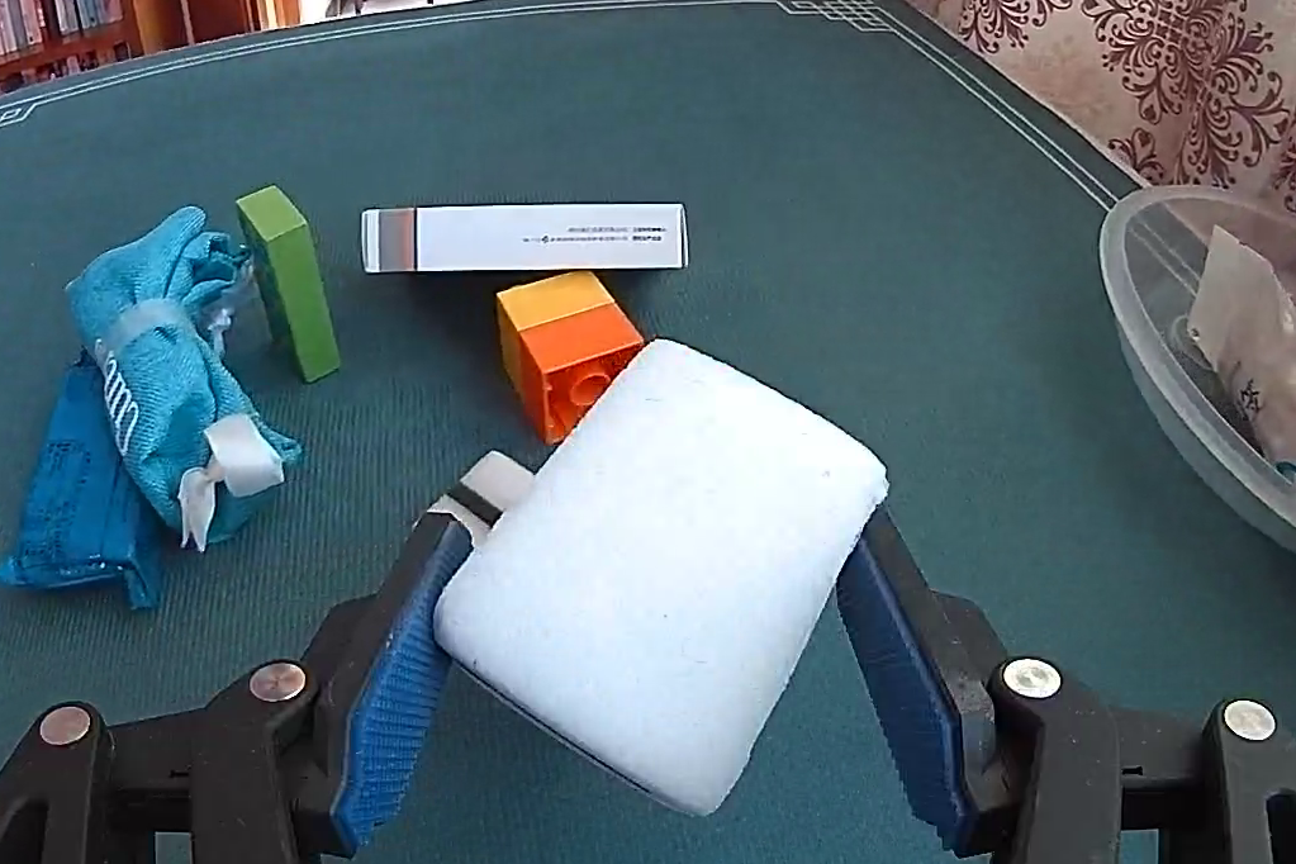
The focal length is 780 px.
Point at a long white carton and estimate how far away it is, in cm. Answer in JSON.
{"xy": [526, 238], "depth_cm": 23.6}
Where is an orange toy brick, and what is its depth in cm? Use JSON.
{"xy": [561, 352], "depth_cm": 21.8}
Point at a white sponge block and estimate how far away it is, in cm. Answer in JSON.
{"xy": [669, 561], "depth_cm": 9.8}
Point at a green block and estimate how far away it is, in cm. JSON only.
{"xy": [289, 283], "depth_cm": 21.6}
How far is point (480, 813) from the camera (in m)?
0.147
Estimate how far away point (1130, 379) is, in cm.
26.1
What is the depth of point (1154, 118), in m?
0.477
